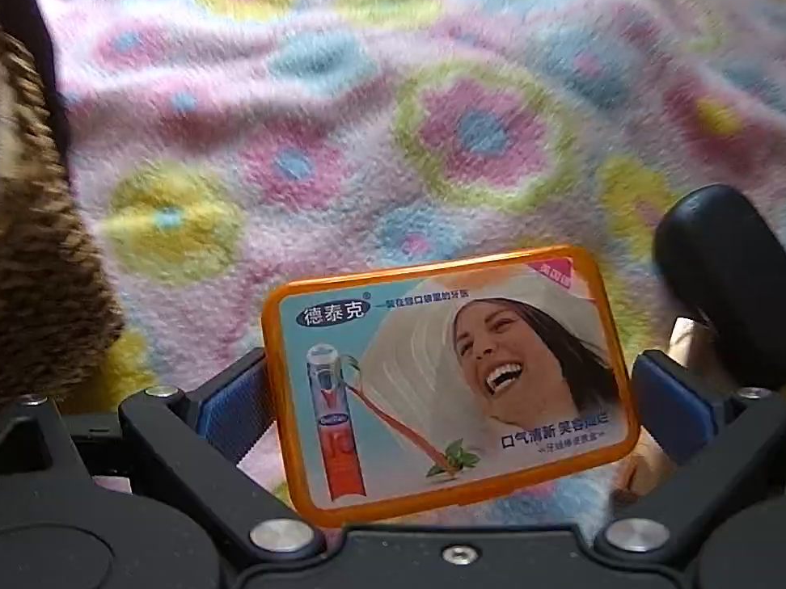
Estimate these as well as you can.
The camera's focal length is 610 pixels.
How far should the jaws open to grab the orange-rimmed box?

About 5.6 cm across.

